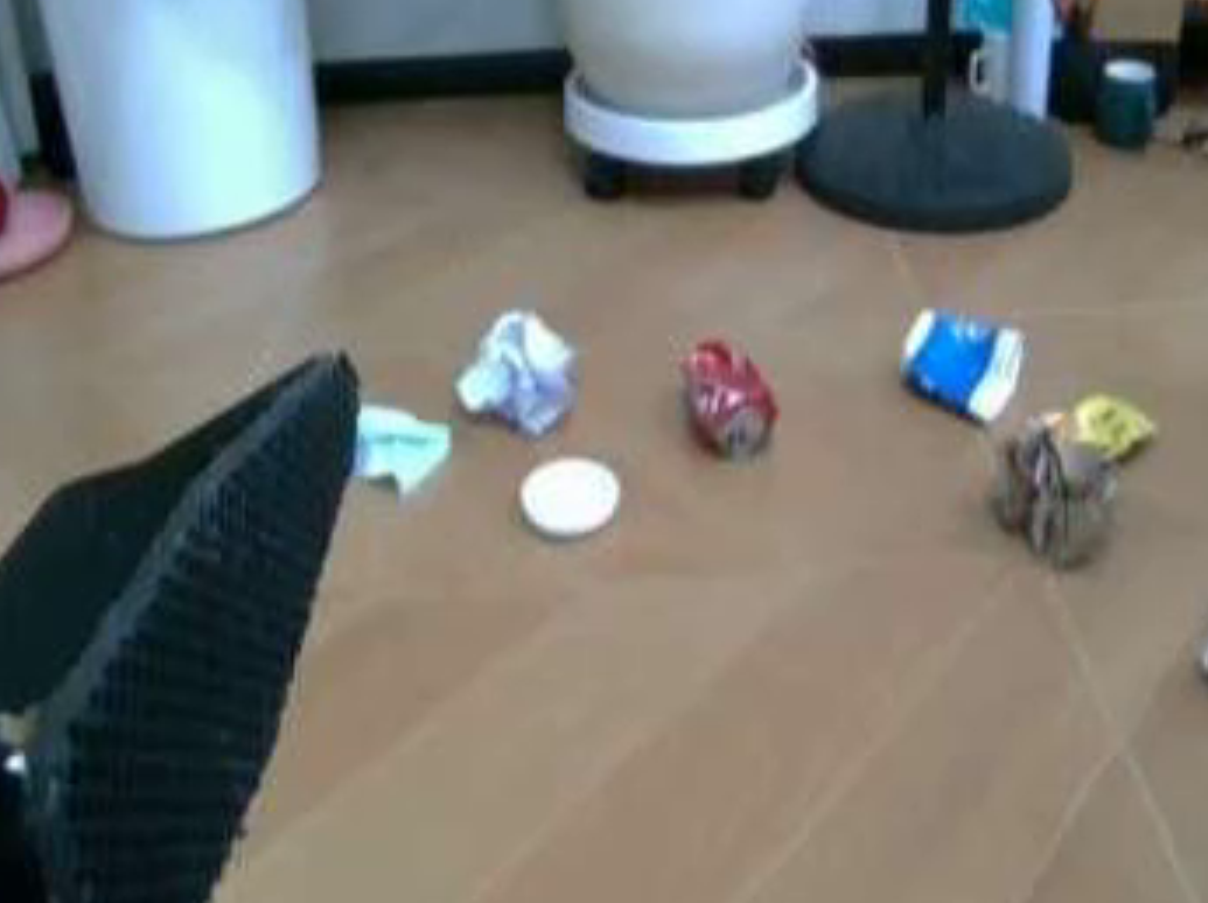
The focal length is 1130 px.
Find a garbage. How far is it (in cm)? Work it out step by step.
Location: (519, 379)
Edge pixels: (477, 348), (573, 405)
Size in pixels = √((573 - 477)² + (405 - 348)²) = 112 px
Physical size ≈ 11.5 cm
Distance = focal length × physical size / size in pixels = 1130 × 11.5 / 112 = 116.0 cm
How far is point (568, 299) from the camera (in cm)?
143.1
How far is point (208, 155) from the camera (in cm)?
157.1
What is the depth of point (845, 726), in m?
0.87
